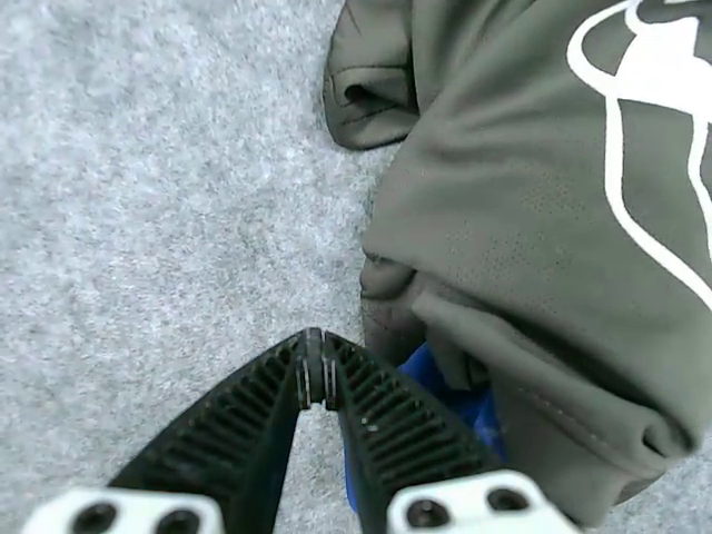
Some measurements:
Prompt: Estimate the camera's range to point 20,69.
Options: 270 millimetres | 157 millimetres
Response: 157 millimetres

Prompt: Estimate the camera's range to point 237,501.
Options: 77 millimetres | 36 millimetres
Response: 77 millimetres

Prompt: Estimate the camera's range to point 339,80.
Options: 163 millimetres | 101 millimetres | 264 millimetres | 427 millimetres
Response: 163 millimetres

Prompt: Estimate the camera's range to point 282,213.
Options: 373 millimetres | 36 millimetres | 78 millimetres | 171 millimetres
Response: 171 millimetres

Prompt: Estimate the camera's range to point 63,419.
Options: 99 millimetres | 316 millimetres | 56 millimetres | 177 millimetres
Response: 177 millimetres

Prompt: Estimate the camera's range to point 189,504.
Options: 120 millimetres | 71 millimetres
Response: 71 millimetres

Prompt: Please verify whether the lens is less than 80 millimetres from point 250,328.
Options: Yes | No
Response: No

